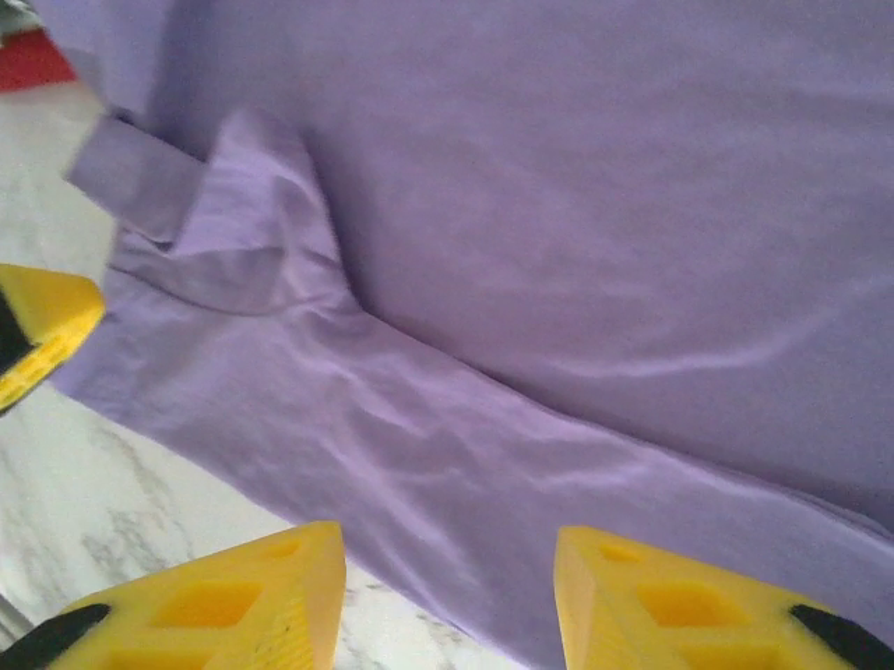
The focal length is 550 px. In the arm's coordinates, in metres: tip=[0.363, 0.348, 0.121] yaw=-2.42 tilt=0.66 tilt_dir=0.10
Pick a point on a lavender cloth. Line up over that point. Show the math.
Lavender cloth: pixel (619, 203)
Where the gripper would land: (622, 431)
Offset right in the picture ≈ -0.002 m
Offset up in the picture ≈ 0.074 m
Picture right, in the arm's axes = (cos(yaw), sin(yaw)) = (cos(-2.42), sin(-2.42)) = (-0.751, -0.661)
Picture up, in the arm's axes = (-sin(yaw), cos(yaw)) = (0.661, -0.751)
Move = offset right × picture right + offset up × picture up = -0.002 × (-0.751, -0.661) + 0.074 × (0.661, -0.751) = (0.050, -0.054) m
Target = tip + move = (0.363, 0.348) + (0.050, -0.054) = (0.413, 0.294) m
Distance to move = √(0.050² + (-0.054)²) = 0.074 m
Lined up before the move (within 0.02 m)? 0.074 ≥ 0.02, so no
